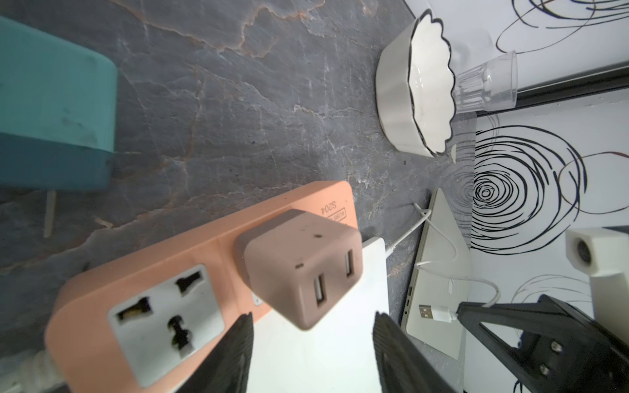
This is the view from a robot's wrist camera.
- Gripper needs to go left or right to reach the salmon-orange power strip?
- Left
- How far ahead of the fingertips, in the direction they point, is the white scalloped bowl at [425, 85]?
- 267 mm
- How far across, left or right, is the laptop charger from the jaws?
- Left: 3 mm
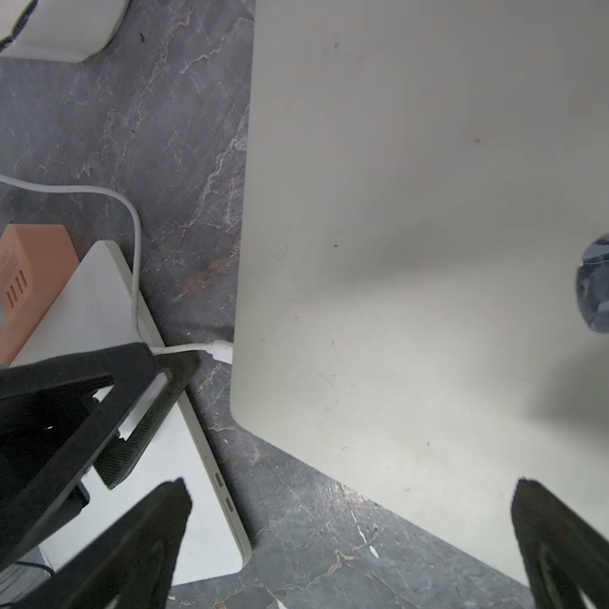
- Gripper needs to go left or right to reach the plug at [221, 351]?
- Left
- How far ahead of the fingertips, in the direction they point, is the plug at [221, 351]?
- 90 mm
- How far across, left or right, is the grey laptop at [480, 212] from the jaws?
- Right: 42 mm
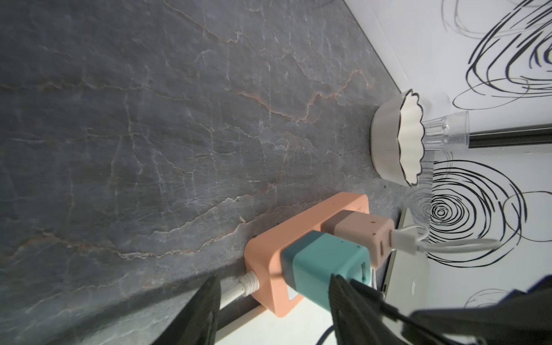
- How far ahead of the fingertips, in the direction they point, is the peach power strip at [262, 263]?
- 32 mm
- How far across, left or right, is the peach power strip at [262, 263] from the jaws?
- Left: 8 mm
